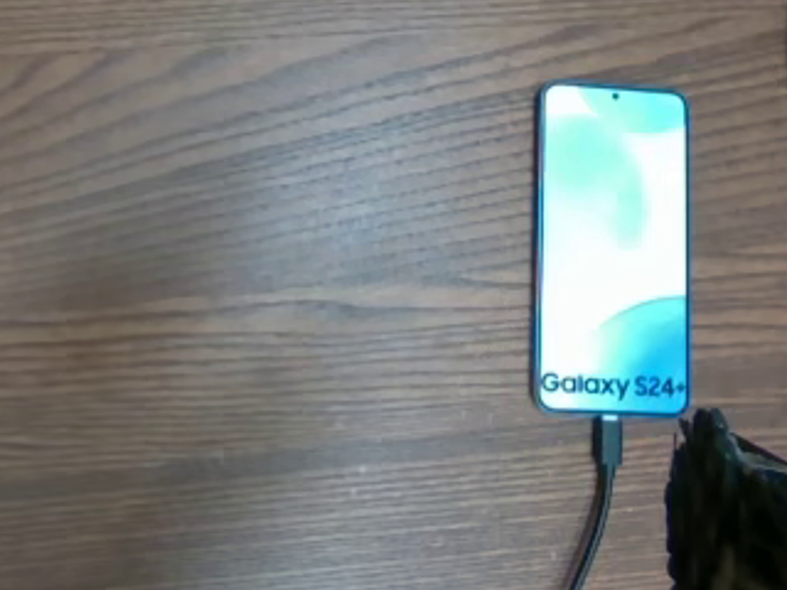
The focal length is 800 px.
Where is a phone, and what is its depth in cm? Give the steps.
Pixel: (611, 345)
Edges: (612, 87), (612, 414)
Apparent size = 414 - 87 = 327 px
Real size: about 15.7 cm
Depth = focal length * real size / apparent size = 800 * 15.7 / 327 = 38.4 cm
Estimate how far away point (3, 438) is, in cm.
35.6
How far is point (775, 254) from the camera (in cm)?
39.9
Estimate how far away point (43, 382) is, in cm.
36.0
